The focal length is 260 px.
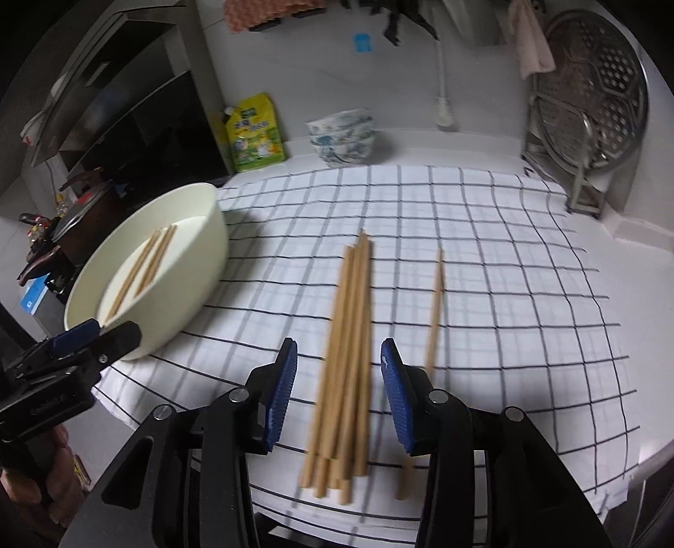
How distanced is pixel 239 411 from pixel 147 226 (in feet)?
1.51

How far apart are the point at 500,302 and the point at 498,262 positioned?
0.06 meters

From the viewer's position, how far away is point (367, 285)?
250 millimetres

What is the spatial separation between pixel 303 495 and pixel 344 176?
0.41m

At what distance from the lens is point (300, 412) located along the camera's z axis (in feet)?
0.59

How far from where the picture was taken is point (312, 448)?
0.16 metres

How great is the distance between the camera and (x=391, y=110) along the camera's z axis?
0.43 meters

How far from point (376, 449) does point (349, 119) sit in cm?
43.3

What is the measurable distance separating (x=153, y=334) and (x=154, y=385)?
5.5cm

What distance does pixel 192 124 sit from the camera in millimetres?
429

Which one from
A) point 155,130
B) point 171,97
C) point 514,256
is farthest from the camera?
point 155,130

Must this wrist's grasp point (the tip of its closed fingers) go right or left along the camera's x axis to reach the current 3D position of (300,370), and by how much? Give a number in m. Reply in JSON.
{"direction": "left", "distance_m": 0.033}

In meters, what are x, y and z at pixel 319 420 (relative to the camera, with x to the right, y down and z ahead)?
(-0.014, 0.098, 0.172)

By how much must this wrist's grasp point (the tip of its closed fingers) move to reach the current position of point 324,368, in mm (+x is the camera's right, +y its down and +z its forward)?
(-12, 27, 69)

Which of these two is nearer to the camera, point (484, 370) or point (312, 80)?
point (484, 370)

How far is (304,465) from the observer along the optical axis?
0.497 ft

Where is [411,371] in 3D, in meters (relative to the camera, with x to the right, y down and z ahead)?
(0.028, 0.031, 0.091)

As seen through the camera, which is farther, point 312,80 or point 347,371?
point 312,80

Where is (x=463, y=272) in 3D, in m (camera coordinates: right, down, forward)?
(0.128, -0.016, 0.243)

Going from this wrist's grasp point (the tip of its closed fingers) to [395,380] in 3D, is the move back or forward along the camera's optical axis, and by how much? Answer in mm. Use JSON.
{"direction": "back", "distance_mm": 38}

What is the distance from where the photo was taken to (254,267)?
301 millimetres

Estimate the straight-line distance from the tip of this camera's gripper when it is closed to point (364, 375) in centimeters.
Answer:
7.0

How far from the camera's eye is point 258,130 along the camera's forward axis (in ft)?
1.61

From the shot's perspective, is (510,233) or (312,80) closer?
(510,233)

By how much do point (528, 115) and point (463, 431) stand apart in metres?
0.59

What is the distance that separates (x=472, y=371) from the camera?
0.580 feet

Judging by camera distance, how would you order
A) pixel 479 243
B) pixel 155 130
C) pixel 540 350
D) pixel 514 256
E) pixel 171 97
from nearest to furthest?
pixel 540 350 → pixel 514 256 → pixel 479 243 → pixel 171 97 → pixel 155 130
